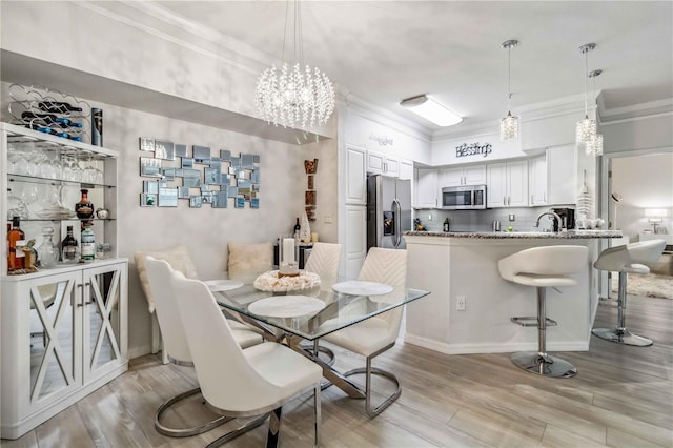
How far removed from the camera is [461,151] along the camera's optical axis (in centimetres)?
581

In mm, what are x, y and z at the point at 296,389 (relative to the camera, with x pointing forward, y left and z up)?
(1446, 175, -715)

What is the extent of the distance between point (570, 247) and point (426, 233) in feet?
3.54

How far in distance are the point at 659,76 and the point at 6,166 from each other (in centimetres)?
586

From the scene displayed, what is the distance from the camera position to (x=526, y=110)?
4.69 m

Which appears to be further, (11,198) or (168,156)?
(168,156)

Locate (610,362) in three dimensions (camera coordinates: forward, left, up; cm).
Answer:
(268, -219, -111)

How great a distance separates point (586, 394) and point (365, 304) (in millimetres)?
1643

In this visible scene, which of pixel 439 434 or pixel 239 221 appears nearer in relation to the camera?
pixel 439 434

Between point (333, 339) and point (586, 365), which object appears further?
point (586, 365)

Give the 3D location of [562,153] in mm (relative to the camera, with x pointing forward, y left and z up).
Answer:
(4500, -3030, 953)

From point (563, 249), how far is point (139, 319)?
3472mm

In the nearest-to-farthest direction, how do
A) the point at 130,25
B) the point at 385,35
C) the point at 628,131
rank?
the point at 130,25
the point at 385,35
the point at 628,131

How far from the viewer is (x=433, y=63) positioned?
134 inches

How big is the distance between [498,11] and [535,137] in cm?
267

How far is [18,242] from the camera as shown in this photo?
1911 millimetres

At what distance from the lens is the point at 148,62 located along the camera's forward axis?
8.27 feet

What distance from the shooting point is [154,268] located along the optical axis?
1.74m

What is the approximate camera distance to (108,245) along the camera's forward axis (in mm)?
2668

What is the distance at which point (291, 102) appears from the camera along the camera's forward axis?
2.48m

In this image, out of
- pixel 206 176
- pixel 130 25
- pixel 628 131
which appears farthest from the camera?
pixel 628 131

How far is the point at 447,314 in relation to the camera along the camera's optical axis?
2.91 meters

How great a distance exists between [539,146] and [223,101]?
419 cm
